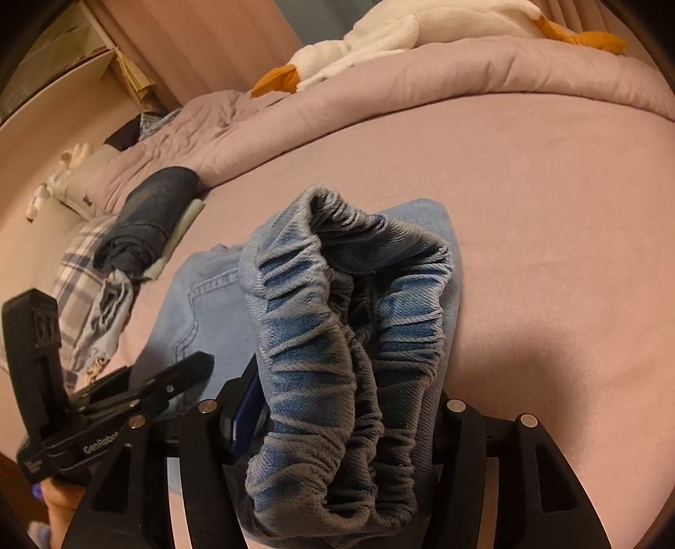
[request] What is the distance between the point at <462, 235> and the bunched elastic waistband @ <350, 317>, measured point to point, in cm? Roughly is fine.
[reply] 9 centimetres
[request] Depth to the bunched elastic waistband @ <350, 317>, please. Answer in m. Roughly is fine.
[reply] 0.10 metres
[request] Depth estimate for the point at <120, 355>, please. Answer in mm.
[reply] 275 millimetres
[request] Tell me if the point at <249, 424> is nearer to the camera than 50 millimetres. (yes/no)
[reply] No
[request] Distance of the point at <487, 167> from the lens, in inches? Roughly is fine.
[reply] 7 inches
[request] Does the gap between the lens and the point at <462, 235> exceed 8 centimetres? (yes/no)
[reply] Yes
